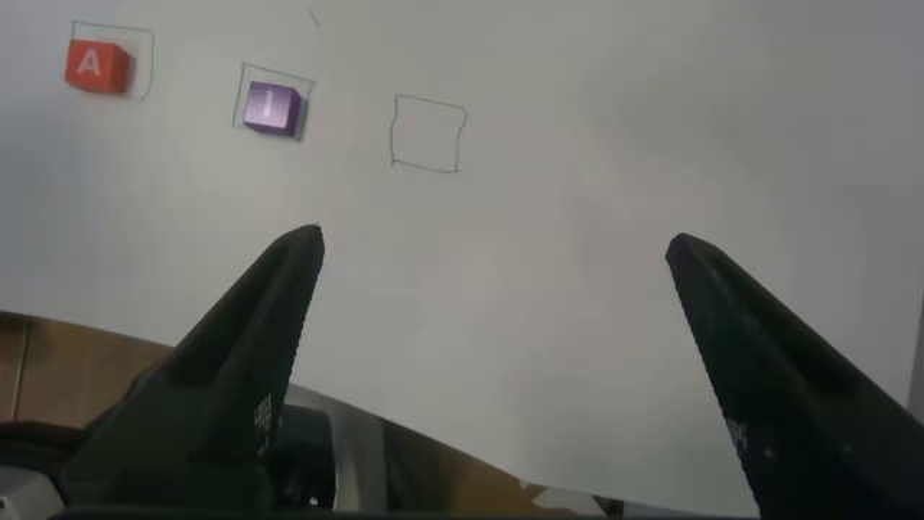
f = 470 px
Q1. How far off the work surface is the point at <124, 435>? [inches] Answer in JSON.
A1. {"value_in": 10.0}

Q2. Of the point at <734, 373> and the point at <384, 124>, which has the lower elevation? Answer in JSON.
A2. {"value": "point at <384, 124>"}

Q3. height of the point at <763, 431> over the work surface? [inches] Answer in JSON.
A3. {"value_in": 9.3}

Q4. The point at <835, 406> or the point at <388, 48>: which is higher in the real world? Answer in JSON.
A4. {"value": "point at <835, 406>"}

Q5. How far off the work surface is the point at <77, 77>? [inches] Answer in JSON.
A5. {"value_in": 0.6}

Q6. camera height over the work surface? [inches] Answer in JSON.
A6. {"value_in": 12.7}

